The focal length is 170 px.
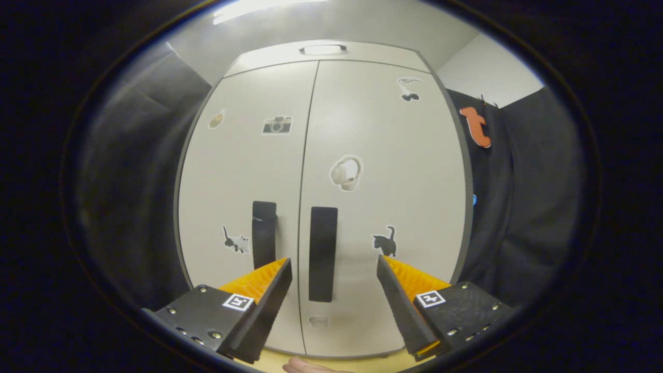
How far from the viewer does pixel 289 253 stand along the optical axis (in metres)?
0.213

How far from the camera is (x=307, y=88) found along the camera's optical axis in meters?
0.241

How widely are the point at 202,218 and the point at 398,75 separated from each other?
0.486 meters

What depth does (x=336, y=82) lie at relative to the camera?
0.240 meters

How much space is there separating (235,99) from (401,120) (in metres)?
0.319

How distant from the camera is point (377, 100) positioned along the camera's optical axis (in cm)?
23.2

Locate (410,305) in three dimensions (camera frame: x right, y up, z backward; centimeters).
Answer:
(4.5, -7.6, -6.6)

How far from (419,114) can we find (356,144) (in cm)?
13.7

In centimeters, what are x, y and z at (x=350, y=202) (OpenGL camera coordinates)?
(2.4, -1.7, -21.6)

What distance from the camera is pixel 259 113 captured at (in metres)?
0.239

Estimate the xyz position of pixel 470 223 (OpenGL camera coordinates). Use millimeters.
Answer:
(229, -62, -199)

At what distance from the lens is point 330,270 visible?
7.40 inches

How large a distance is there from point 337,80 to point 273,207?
0.268 metres

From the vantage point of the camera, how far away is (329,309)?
203 millimetres

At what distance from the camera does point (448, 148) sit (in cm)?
21.6

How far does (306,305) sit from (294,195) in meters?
0.205

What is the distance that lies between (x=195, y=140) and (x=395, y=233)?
1.371 ft

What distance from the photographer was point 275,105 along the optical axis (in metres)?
0.239
